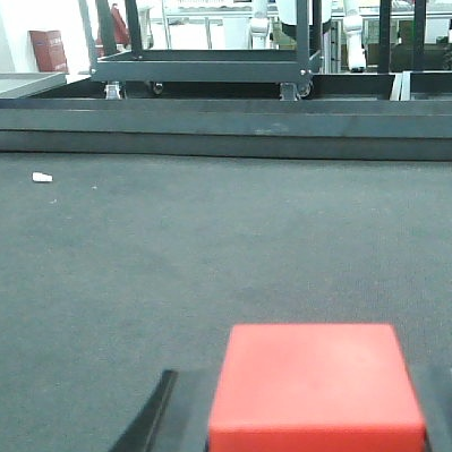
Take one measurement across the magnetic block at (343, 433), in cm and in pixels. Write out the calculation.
Real span ~ 3.4 cm
Edge pixels: (209, 433), (425, 433)
Span in the image = 425 - 209 = 216 px
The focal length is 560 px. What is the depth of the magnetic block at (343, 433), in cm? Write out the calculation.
Depth = focal length * real span / span in the image = 560 * 3.4 / 216 = 8.8 cm
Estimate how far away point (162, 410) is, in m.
0.096
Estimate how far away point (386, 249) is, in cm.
66.6
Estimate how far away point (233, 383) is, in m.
0.098
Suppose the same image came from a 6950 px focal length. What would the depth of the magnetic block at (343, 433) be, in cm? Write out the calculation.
Depth = focal length * real span / span in the image = 6950 * 3.4 / 216 = 109.4 cm
